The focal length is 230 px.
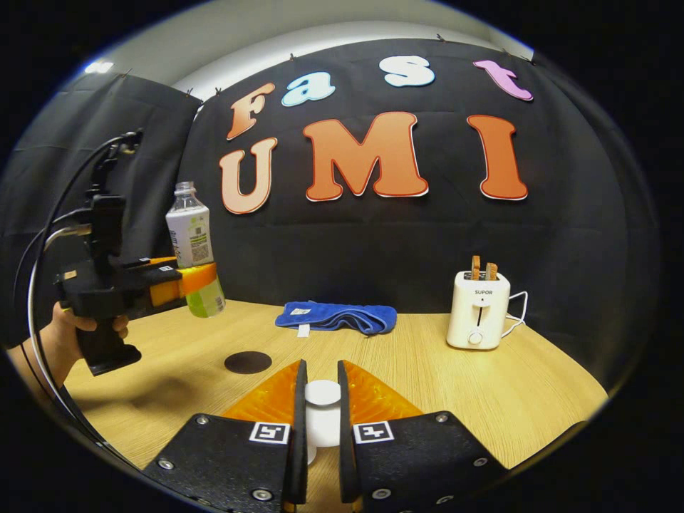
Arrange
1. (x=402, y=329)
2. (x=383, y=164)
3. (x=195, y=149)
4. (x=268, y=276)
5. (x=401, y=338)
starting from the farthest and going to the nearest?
(x=195, y=149) > (x=268, y=276) > (x=383, y=164) > (x=402, y=329) > (x=401, y=338)

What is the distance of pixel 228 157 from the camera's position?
2.544 feet

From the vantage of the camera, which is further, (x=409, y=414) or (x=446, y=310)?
(x=446, y=310)

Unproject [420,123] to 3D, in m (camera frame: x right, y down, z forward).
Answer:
(0.234, -0.429, 0.516)

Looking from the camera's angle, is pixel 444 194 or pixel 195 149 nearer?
pixel 444 194

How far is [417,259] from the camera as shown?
57.2cm

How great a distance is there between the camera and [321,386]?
109 millimetres

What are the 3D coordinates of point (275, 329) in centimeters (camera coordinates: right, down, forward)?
(-16.7, 21.2, 53.3)

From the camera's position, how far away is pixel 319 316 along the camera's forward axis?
58.3 cm

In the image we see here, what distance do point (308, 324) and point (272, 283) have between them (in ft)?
0.806

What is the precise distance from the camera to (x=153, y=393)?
195 mm

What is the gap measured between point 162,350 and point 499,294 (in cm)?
70.4

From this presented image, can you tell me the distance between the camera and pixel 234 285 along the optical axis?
30.56 inches

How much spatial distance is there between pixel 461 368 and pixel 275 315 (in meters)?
0.527

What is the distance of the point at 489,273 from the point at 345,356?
1.142 feet

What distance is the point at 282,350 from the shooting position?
422 millimetres

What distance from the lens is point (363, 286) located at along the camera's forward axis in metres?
0.631

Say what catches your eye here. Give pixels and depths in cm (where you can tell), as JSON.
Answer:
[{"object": "folded blue cloth", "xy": [337, 316], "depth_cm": 53.6}, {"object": "dark round coaster", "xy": [248, 362], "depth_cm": 36.0}, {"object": "water bottle", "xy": [192, 249]}, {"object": "white teacup lid", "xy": [323, 394], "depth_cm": 10.2}, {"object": "toaster", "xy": [477, 308], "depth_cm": 34.6}, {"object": "counter", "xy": [431, 370], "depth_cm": 31.4}]
